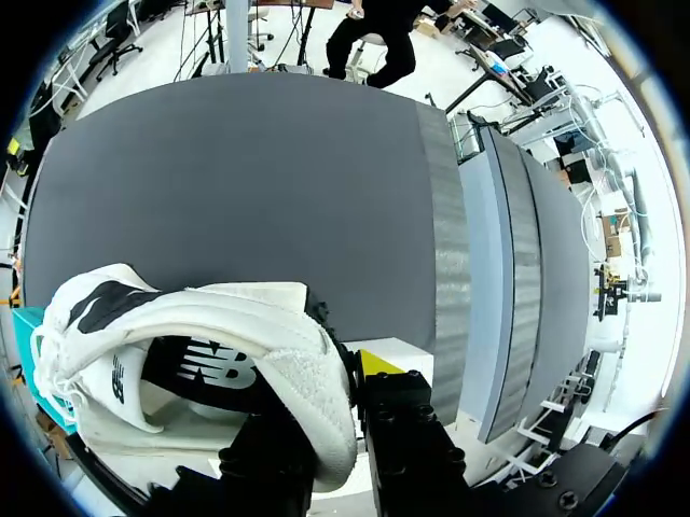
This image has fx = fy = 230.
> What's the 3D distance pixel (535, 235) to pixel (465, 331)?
About 56.3 centimetres apart.
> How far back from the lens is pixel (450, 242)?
Maybe 52.6 centimetres.
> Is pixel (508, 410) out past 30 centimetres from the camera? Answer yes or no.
yes
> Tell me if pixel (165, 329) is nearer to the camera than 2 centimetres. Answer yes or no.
no
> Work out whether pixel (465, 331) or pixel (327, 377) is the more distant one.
Pixel (465, 331) lies farther out.
